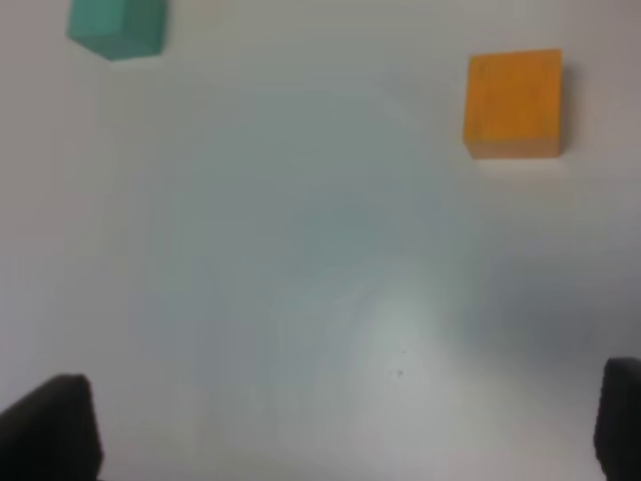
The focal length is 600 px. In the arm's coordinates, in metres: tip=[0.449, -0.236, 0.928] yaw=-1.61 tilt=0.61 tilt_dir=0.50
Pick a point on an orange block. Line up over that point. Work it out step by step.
Orange block: at (513, 110)
Going straight down, the gripper lands at: (459, 351)
Offset right in the image ≈ 0.032 m
Offset up in the image ≈ 0.107 m
Image right, in the arm's axes = (cos(yaw), sin(yaw)) = (cos(-1.61), sin(-1.61)) = (-0.039, -0.999)
Image up, in the arm's axes = (-sin(yaw), cos(yaw)) = (0.999, -0.039)
Move = offset right · image right + offset up · image up = 0.032 · (-0.039, -0.999) + 0.107 · (0.999, -0.039) = (0.106, -0.036) m
New position = tip + move = (0.449, -0.236) + (0.106, -0.036) = (0.555, -0.272) m
Length of the move = √(0.106² + (-0.036)²) = 0.112 m
Lined up to begin with (within 0.02 m)? 0.112 ≥ 0.02, so no
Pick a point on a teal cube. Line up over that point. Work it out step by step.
Teal cube: at (116, 29)
Going straight down, the gripper lands at: (459, 351)
Offset right in the image ≈ -0.182 m
Offset up in the image ≈ 0.182 m
Image right, in the arm's axes = (cos(yaw), sin(yaw)) = (cos(-1.61), sin(-1.61)) = (-0.039, -0.999)
Image up, in the arm's axes = (-sin(yaw), cos(yaw)) = (0.999, -0.039)
Move = offset right · image right + offset up · image up = -0.182 · (-0.039, -0.999) + 0.182 · (0.999, -0.039) = (0.189, 0.175) m
New position = tip + move = (0.449, -0.236) + (0.189, 0.175) = (0.638, -0.061) m
Length of the move = √(0.189² + 0.175²) = 0.258 m
Lined up to begin with (within 0.02 m)? 0.258 ≥ 0.02, so no
